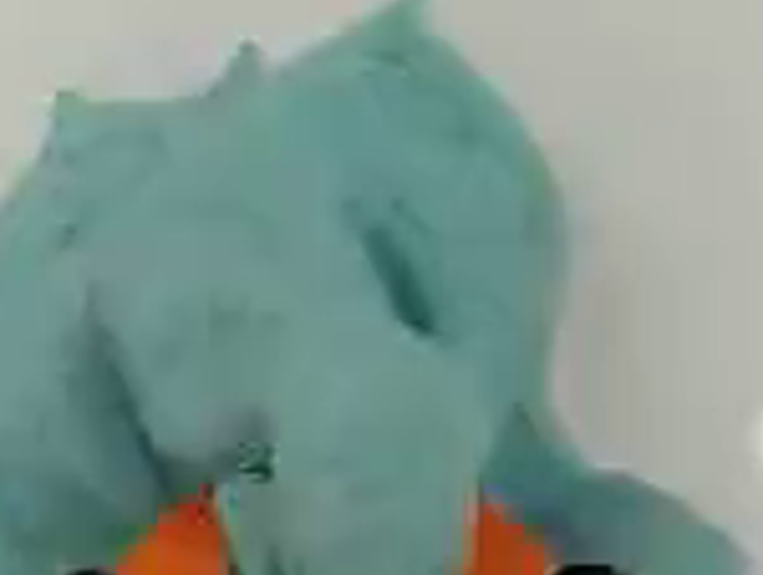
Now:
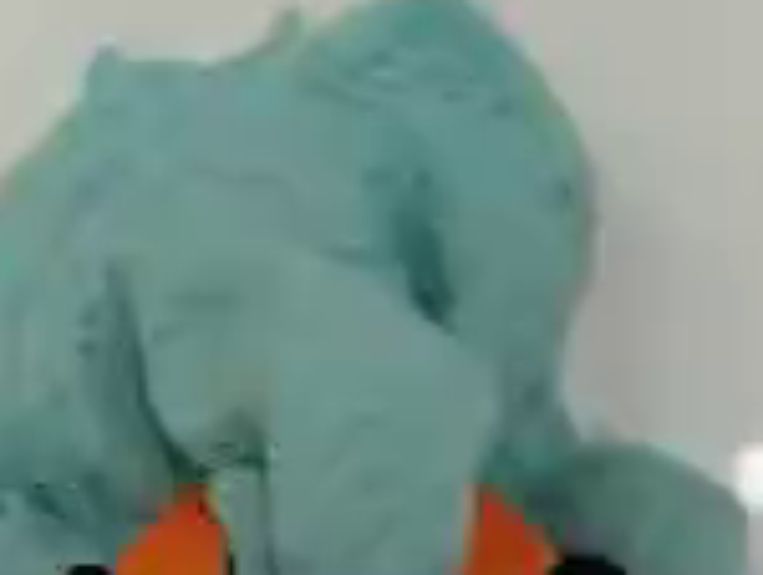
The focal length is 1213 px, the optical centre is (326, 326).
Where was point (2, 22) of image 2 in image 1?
out of view
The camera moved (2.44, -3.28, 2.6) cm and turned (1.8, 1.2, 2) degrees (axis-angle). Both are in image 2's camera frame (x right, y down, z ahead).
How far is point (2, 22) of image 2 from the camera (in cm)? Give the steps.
In image 1: out of view, so can't triangulate
Estimated depth: about 26.0 cm
